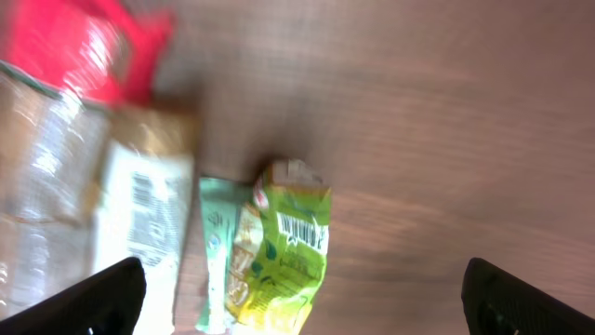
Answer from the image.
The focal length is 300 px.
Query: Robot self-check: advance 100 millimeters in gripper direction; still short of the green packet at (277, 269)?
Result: nope
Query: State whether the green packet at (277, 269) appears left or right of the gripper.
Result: left
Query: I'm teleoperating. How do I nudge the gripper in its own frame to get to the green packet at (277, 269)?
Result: 14 millimeters left, then 78 millimeters down, then 81 millimeters forward
